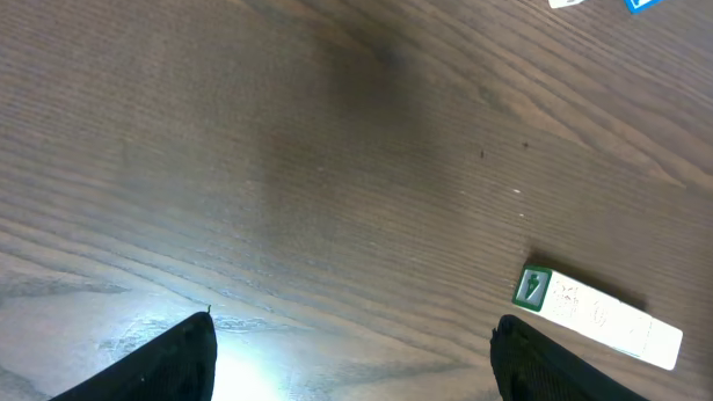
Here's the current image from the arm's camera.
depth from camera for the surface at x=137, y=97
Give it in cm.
Its depth is about 21.6 cm.

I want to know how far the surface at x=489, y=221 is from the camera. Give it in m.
About 0.269 m.

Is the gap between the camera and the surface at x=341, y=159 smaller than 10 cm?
nope

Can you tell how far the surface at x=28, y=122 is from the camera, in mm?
Somewhere near 202 mm.

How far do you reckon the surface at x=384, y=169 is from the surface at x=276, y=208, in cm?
Close to 7.5 cm.

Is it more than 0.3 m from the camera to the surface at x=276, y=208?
nope

